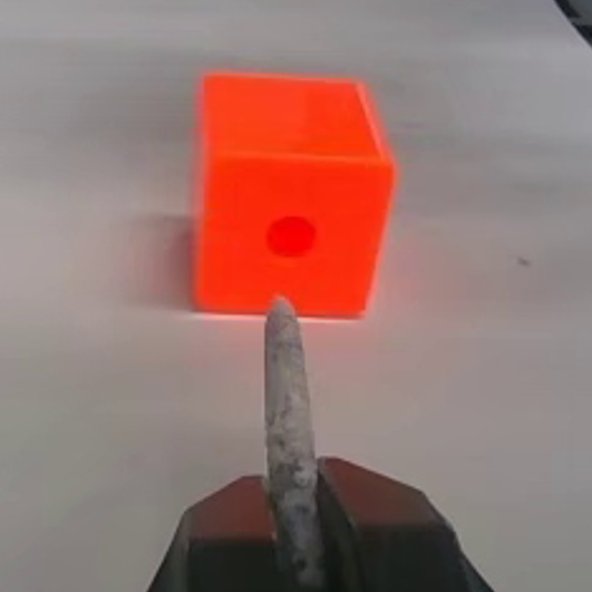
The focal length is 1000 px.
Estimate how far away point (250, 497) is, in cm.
8.7
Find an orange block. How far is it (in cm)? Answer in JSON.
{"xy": [285, 195], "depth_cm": 14.9}
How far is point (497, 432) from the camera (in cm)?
14.4
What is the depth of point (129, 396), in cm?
14.5
